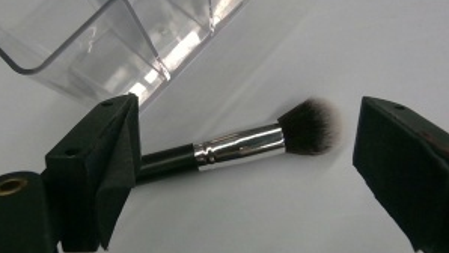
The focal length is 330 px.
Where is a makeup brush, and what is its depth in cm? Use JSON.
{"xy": [303, 134], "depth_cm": 18.2}
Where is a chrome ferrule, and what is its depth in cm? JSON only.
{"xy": [234, 149], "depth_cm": 18.4}
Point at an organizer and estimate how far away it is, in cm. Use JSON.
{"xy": [97, 14], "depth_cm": 11.1}
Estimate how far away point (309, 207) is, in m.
0.19
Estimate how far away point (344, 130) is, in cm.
20.1
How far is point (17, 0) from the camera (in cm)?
14.5
